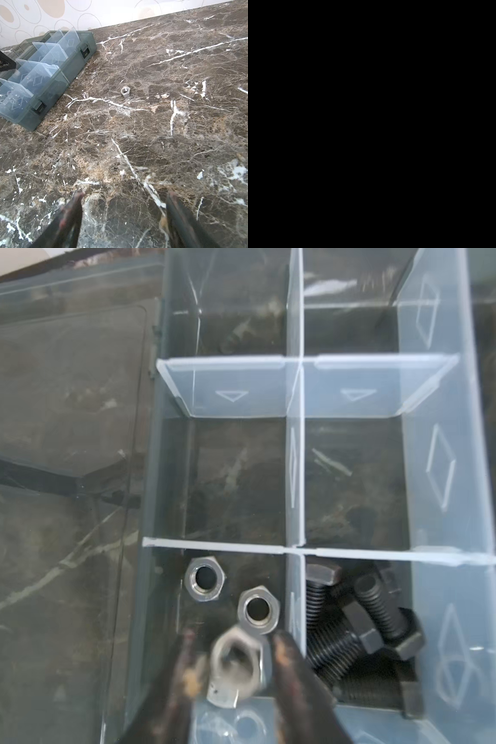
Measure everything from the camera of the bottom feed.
Question: Does the grey organizer box at (449,479) lie on the left-hand or right-hand side of the gripper?
Answer: right

Question: Going 0.83 in along the direction the fingers point: short of the grey organizer box at (449,479) still? True or false?
Answer: true

Question: how far is the grey organizer box at (449,479) off the gripper line vertically in the hand cam
Measure in inches.
Answer: 1.4 in up

